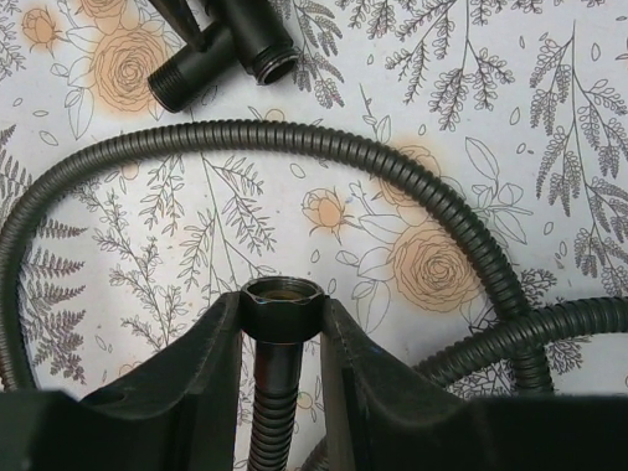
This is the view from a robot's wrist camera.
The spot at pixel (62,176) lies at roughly 0.230m from the camera.
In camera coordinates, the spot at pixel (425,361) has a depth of 0.200m.
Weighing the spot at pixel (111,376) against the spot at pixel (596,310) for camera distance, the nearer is the spot at pixel (596,310).
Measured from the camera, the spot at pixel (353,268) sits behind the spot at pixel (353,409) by 0.151m.
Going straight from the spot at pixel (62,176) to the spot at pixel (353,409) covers 0.212m.
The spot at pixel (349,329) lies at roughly 0.112m from the camera.
